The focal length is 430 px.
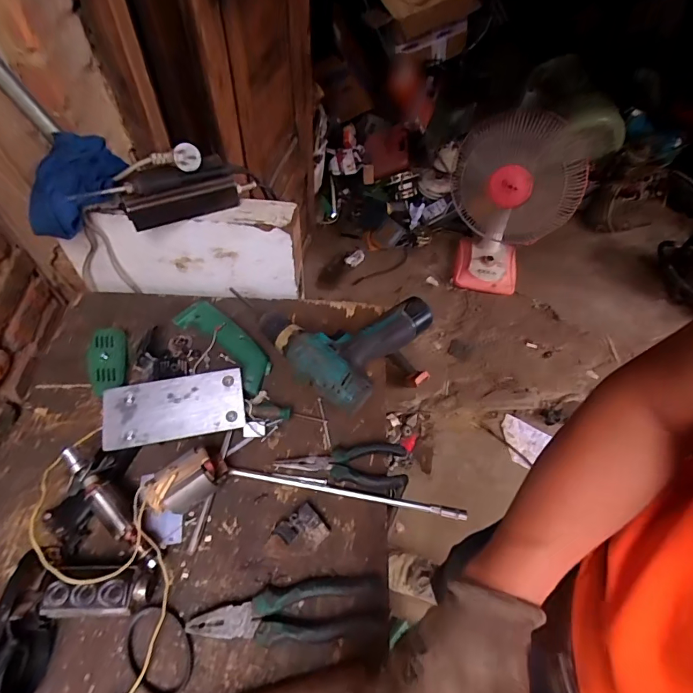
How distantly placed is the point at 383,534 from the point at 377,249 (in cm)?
147.1

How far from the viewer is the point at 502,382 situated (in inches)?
58.52

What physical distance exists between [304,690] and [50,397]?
1.533ft

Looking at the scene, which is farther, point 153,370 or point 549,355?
point 549,355

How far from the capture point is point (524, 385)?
1483 millimetres

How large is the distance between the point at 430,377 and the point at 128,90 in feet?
3.65

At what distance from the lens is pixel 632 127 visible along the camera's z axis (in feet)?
6.24

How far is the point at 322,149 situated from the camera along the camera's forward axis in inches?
67.03

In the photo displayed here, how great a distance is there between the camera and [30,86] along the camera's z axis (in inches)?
23.53

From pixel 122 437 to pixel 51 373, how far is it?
175 millimetres

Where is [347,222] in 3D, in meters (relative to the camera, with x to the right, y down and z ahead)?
(0.004, -0.541, 1.876)

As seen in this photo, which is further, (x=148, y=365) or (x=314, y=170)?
(x=314, y=170)

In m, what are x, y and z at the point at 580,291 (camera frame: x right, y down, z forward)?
(0.909, -0.214, 1.674)

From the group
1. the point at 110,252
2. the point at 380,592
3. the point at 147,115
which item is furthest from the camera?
the point at 147,115

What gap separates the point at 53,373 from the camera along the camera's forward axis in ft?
1.94

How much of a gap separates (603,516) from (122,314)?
2.101 ft

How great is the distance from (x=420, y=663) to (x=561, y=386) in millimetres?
1388

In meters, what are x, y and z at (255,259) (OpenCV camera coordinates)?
(-0.137, -0.131, 0.648)

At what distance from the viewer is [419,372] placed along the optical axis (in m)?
1.40

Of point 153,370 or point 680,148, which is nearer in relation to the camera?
point 153,370

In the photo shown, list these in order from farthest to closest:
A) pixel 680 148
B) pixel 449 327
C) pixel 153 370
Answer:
1. pixel 680 148
2. pixel 449 327
3. pixel 153 370

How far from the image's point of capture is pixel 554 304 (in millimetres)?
1634

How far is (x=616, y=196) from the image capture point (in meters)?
1.74
